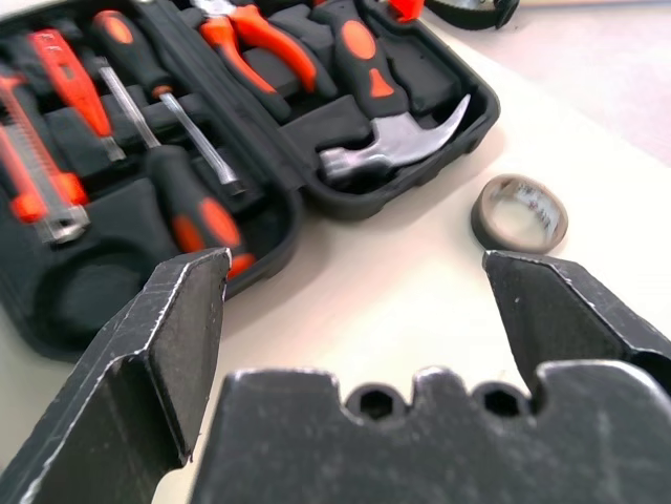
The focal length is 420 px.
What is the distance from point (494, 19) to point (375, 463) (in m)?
0.36

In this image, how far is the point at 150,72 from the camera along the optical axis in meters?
0.25

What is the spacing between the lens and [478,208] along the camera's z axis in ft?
0.76

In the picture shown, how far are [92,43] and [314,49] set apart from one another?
0.472 feet

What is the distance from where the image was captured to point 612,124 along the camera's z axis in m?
0.29

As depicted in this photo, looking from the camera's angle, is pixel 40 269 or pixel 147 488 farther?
pixel 40 269

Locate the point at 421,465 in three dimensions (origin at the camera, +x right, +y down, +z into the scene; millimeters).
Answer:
(9, 21, 40)

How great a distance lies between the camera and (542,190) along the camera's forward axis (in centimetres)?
24.3

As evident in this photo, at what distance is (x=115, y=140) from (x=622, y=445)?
251 millimetres

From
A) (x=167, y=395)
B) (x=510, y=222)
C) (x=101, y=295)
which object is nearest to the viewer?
(x=167, y=395)

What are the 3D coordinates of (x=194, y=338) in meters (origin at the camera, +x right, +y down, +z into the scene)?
(-0.025, 0.016, 0.074)

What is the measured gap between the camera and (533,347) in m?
0.08

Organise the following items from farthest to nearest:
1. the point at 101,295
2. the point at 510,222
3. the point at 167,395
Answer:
the point at 510,222 → the point at 101,295 → the point at 167,395

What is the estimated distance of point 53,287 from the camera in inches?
7.50

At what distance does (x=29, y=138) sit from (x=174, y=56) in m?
0.09

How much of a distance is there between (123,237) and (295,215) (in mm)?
83

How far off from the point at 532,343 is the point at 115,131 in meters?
0.23

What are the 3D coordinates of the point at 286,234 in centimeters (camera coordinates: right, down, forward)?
(-2.1, -0.6, 20.1)

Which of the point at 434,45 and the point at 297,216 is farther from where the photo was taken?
the point at 434,45

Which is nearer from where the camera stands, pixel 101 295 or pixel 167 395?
pixel 167 395

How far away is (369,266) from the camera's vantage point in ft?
0.73

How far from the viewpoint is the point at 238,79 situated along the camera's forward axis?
0.847 ft

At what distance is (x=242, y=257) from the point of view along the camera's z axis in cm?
20.0
